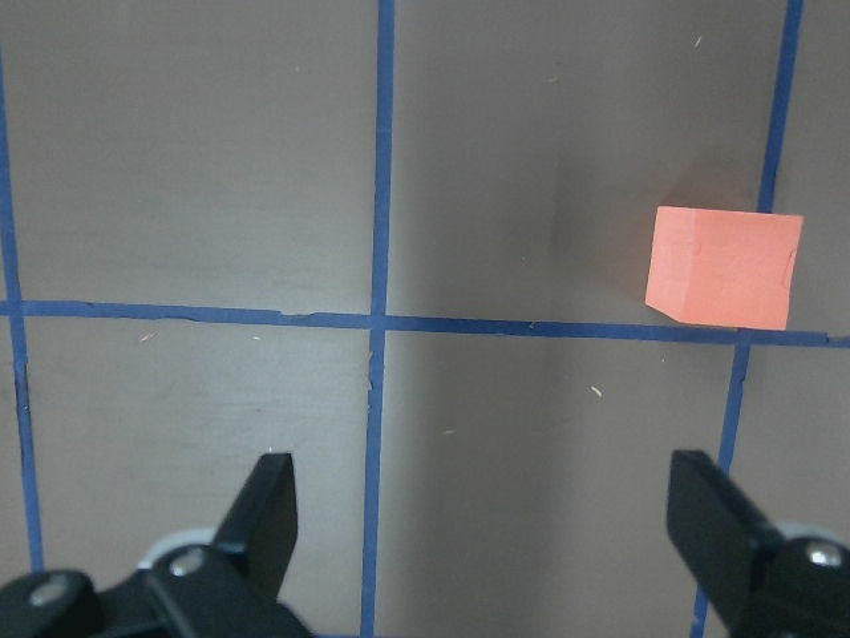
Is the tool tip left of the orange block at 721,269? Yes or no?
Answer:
yes
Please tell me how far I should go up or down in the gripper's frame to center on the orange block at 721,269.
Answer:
2.7 cm up
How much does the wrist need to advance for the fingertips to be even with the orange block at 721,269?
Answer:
19.0 cm
